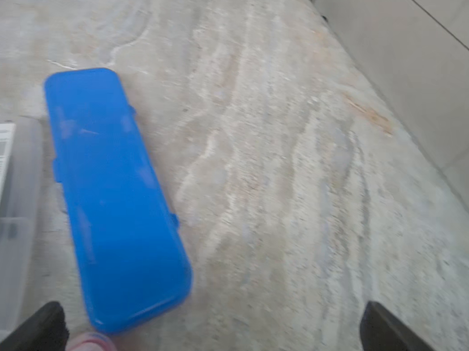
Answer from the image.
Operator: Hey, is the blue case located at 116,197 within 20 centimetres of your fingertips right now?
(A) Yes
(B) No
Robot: A
